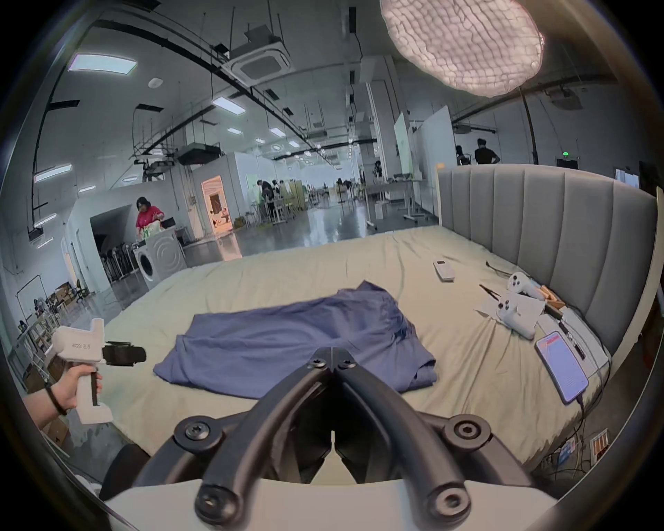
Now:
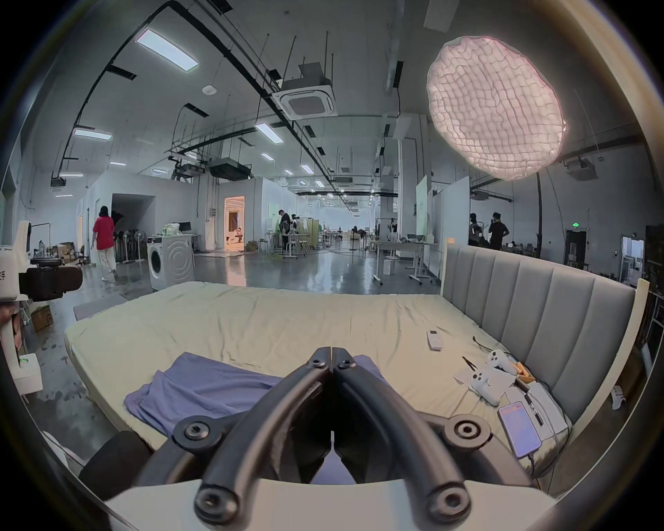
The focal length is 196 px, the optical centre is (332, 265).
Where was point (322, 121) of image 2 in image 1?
[281, 81]
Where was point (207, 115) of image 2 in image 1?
[162, 109]
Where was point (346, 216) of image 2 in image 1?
[328, 172]
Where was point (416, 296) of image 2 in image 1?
[413, 230]
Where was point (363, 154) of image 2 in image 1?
[333, 105]
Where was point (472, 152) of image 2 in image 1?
[445, 72]
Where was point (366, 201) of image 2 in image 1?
[346, 152]
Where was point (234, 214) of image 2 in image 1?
[215, 196]
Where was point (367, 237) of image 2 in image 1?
[353, 187]
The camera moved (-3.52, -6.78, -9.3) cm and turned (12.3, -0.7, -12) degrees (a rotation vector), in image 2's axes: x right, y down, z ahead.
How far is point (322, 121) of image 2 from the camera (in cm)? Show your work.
Same point in image 1: (281, 81)
Lens distortion: too large to triangulate
Estimated depth ≈ 599.7 cm
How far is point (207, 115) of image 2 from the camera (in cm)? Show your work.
Same point in image 1: (162, 109)
Lens distortion: too large to triangulate
Estimated depth ≈ 460.4 cm
